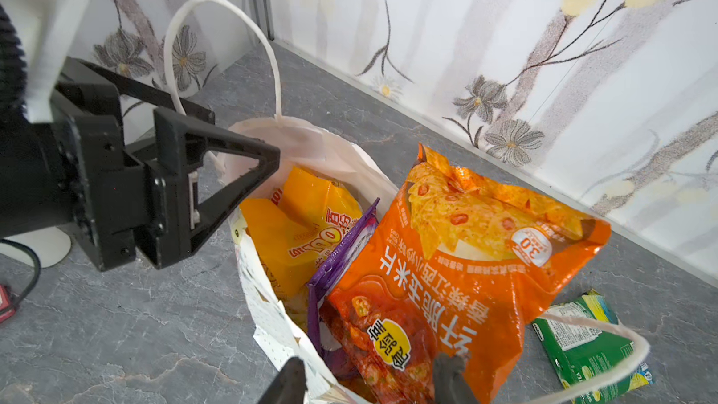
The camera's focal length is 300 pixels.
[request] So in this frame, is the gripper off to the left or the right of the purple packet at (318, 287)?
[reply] right
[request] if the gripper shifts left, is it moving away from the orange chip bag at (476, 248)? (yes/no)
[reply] Yes.
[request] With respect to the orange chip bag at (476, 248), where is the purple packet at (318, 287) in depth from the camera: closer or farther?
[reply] farther
